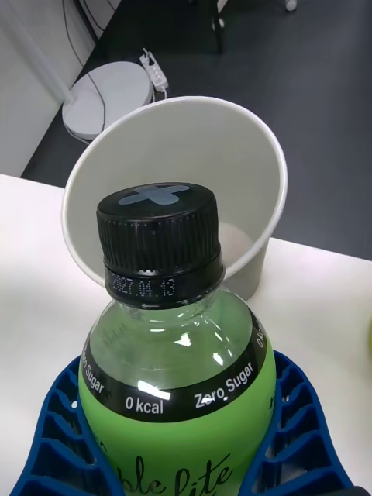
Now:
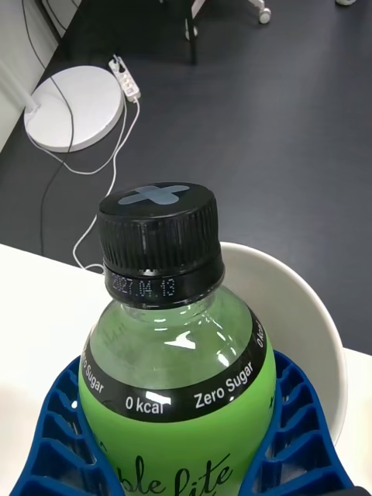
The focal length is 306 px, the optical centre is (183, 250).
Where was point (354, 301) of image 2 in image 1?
out of view
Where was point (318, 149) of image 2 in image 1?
[342, 126]
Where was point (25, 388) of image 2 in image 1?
[37, 296]
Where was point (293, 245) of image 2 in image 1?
[313, 219]
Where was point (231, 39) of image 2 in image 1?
[257, 29]
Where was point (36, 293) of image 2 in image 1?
[53, 218]
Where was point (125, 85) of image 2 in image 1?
[154, 76]
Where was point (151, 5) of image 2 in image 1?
[181, 4]
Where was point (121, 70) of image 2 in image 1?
[150, 63]
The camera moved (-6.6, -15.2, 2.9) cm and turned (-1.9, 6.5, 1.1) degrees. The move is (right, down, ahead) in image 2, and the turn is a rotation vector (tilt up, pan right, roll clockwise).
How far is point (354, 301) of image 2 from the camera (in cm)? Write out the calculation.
Match in image 1: out of view, so can't triangulate
Estimated depth ≈ 110.3 cm
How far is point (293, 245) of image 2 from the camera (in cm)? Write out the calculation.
Match in image 1: (313, 219)
Lens distortion: small
With the camera's turn undone = (313, 219) rotated by (1.9, -6.5, -1.1) degrees = (273, 208)
Parallax in y = 208 − 245 = -37 px
Pixels from centre = 208 − 250 = -42 px
Depth = (focal length × move down − pixels from centre × move ahead) ÷ parallax = (306 × (-15.2) − (-42) × 2.9) ÷ (-37) = (-4651.2 − (-121.8)) ÷ (-37) = -4529.4 ÷ (-37) = 122.4 cm
